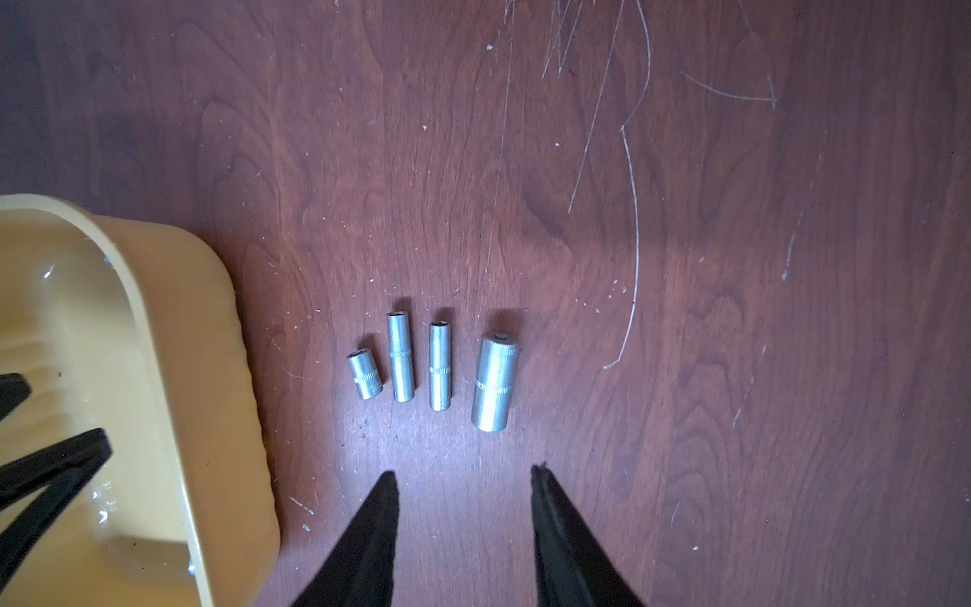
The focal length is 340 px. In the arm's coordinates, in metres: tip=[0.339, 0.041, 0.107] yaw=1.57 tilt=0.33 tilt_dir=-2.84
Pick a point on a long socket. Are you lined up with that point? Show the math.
Long socket: at (402, 370)
Spot straight below the gripper: (489, 382)
Offset right in the image ≈ -0.047 m
Offset up in the image ≈ 0.001 m
Image right, in the arm's axes = (cos(yaw), sin(yaw)) = (cos(1.57), sin(1.57)) = (0.001, 1.000)
Image up, in the arm's axes = (-sin(yaw), cos(yaw)) = (-1.000, 0.001)
Move = offset right × image right + offset up × image up = -0.047 × (0.001, 1.000) + 0.001 × (-1.000, 0.001) = (-0.001, -0.047) m
New position = tip + move = (0.339, 0.041) + (-0.001, -0.047) = (0.338, -0.006) m
Distance to move = √((-0.001)² + (-0.047)²) = 0.047 m
Lined up (within 0.02 m)? 0.047 ≥ 0.02, so no
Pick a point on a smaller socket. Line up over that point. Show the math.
Smaller socket: at (362, 359)
Spot straight below the gripper: (489, 382)
Offset right in the image ≈ -0.069 m
Offset up in the image ≈ 0.007 m
Image right, in the arm's axes = (cos(yaw), sin(yaw)) = (cos(1.57), sin(1.57)) = (0.001, 1.000)
Image up, in the arm's axes = (-sin(yaw), cos(yaw)) = (-1.000, 0.001)
Move = offset right × image right + offset up × image up = -0.069 × (0.001, 1.000) + 0.007 × (-1.000, 0.001) = (-0.007, -0.069) m
New position = tip + move = (0.339, 0.041) + (-0.007, -0.069) = (0.332, -0.028) m
Distance to move = √((-0.007)² + (-0.069)²) = 0.069 m
Lined up before moving (within 0.02 m)? 0.069 ≥ 0.02, so no
